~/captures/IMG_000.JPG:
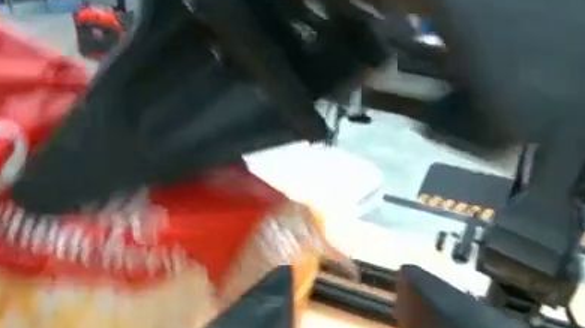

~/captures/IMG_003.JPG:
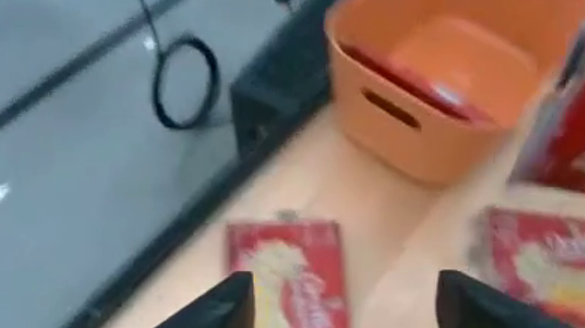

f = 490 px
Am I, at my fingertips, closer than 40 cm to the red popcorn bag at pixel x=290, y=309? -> yes
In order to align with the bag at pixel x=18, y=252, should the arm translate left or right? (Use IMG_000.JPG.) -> To reach the bag at pixel x=18, y=252, the hand has to go left.
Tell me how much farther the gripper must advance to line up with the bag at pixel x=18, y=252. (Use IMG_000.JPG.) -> The bag at pixel x=18, y=252 lies ahead of the gripper tips, along the gripper axis, by 2 cm.
